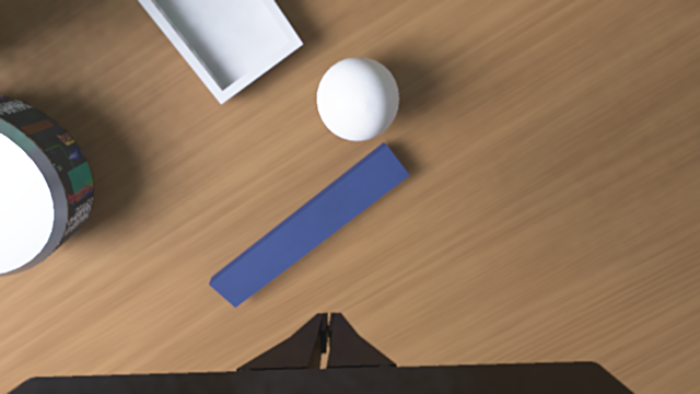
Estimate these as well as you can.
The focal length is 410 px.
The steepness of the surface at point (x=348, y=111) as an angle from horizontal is 22°.
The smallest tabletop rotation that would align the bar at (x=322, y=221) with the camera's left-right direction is 38°.
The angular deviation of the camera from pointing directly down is 22°.
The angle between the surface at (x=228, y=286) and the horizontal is 0°.
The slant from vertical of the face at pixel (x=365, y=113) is 79°.
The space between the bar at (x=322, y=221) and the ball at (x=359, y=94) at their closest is 1.3 centimetres.
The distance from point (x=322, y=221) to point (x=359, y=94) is 8.2 centimetres.
